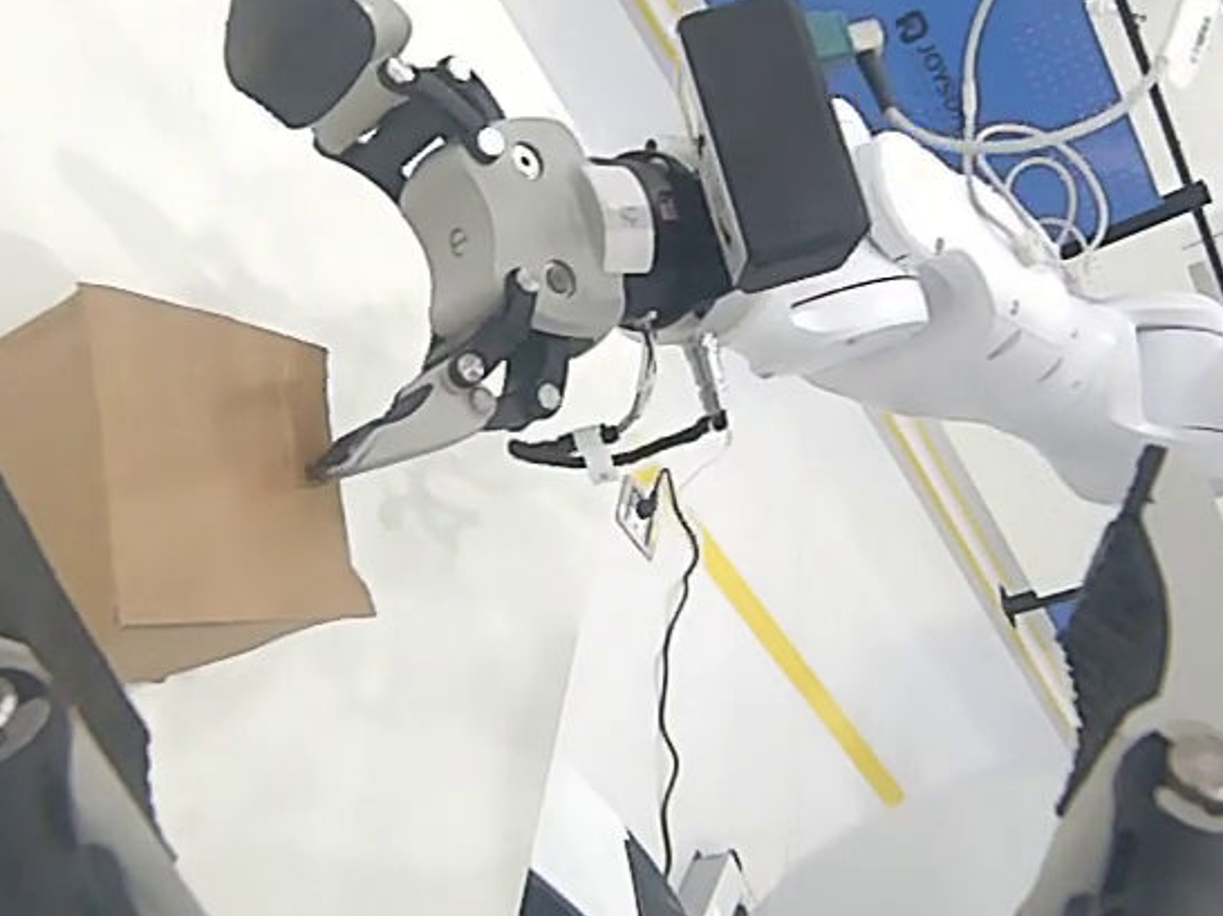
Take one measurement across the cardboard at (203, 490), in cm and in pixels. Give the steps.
True span: about 9.8 cm
Edges: (92, 284), (281, 635)
Span in pixels = sqrt((281 - 92)^2 + (635 - 284)^2) = 399 px
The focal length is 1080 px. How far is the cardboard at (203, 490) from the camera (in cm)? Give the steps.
Depth = focal length * true span / span in pixels = 1080 * 9.8 / 399 = 26.5 cm
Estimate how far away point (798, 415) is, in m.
2.971
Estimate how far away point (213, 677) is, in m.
0.335
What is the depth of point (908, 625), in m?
3.096
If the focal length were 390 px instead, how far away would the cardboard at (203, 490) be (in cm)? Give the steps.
Depth = focal length * true span / span in pixels = 390 * 9.8 / 399 = 9.6 cm
